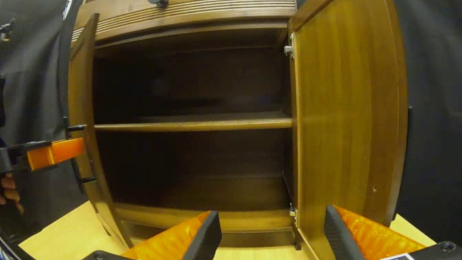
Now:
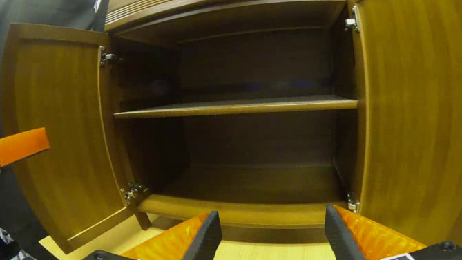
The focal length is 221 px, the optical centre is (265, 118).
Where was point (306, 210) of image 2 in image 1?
[258, 217]
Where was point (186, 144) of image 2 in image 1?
[147, 155]
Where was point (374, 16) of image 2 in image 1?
[305, 45]
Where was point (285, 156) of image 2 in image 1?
[238, 167]
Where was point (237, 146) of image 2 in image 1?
[193, 157]
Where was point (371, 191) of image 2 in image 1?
[304, 200]
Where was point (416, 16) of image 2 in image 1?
[332, 50]
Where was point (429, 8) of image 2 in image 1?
[341, 44]
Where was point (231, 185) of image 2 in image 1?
[187, 194]
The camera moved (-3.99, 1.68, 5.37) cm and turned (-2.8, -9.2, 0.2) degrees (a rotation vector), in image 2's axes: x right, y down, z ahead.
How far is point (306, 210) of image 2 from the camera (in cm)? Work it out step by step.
Same point in image 1: (258, 217)
Lens distortion: too large to triangulate
Depth by eye: about 46.7 cm
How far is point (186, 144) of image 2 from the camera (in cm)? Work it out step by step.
Same point in image 1: (147, 155)
Lens distortion: too large to triangulate
Depth by eye: about 80.5 cm
